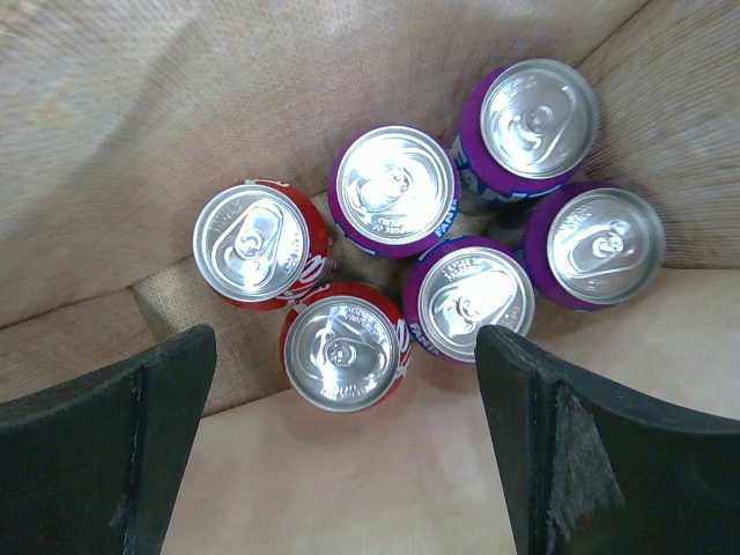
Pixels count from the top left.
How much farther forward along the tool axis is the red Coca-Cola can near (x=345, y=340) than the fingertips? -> The red Coca-Cola can near (x=345, y=340): 3.2 centimeters.
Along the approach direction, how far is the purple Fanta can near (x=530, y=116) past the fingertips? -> About 10.6 centimeters along the axis.
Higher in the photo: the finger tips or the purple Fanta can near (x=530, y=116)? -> In the photo, the purple Fanta can near (x=530, y=116) appears higher than the finger tips.
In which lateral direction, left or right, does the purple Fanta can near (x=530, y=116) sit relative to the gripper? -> Right, as far as I can tell.
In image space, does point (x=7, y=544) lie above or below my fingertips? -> In the picture, point (x=7, y=544) is below the fingertips.
